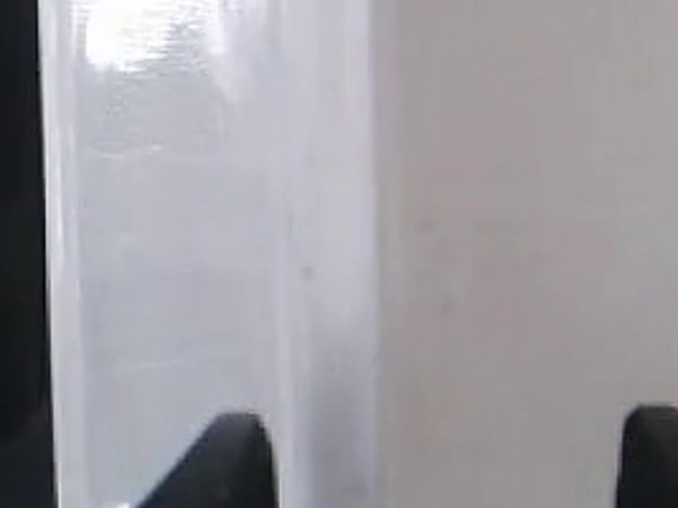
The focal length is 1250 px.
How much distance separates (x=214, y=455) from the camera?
10.7 cm

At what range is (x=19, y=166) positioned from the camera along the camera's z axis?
36.8 cm

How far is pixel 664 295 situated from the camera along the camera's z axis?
18.6 cm

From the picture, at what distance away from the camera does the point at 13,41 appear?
35.9 cm

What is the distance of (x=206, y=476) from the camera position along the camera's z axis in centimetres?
10.4

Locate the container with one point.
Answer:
(399, 64)

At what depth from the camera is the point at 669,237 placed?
0.184 metres

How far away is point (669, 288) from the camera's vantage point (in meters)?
0.185

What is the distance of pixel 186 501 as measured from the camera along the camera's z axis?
9.9cm
